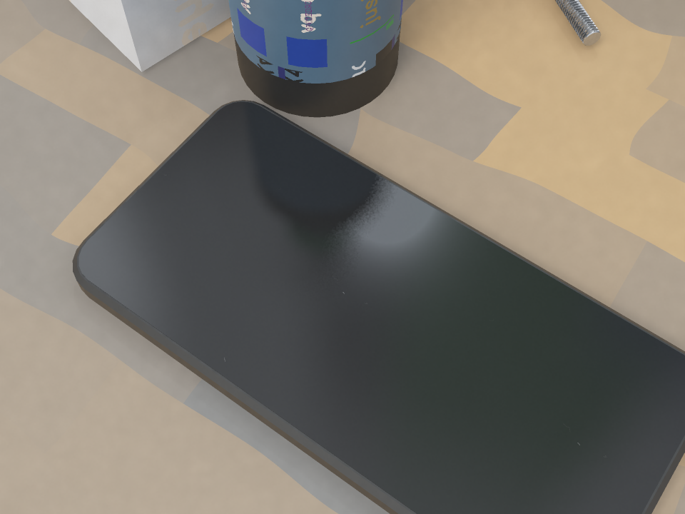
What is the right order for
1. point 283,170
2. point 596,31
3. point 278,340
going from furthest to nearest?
point 596,31 > point 283,170 > point 278,340

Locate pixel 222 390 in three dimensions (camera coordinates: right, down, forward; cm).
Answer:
(-2.9, 3.2, 21.3)

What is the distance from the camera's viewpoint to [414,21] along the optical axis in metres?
0.278

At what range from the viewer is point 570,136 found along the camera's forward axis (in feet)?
0.839

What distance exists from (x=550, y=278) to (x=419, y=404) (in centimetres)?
4.8

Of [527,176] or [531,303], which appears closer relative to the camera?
[531,303]

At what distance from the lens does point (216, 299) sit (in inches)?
8.67

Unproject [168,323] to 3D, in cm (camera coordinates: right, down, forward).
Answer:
(-4.3, 1.6, 21.7)

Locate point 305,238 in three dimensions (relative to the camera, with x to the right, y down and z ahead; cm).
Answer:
(-1.0, -0.5, 22.9)

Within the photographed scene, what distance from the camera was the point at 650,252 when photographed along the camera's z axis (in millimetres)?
237

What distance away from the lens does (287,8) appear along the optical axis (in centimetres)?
22.3

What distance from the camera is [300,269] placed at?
0.224m

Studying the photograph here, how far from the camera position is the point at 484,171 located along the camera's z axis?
0.250 metres

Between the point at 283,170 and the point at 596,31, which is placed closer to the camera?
the point at 283,170

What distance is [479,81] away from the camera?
266 millimetres

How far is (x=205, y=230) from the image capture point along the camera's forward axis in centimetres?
23.0

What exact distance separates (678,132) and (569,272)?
60mm

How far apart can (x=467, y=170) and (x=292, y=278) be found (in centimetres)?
6.2

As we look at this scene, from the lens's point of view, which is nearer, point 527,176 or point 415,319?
point 415,319

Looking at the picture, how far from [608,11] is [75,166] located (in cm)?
17.1

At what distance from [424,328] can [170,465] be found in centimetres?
6.9

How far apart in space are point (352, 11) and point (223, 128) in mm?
50

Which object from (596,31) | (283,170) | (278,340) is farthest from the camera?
(596,31)
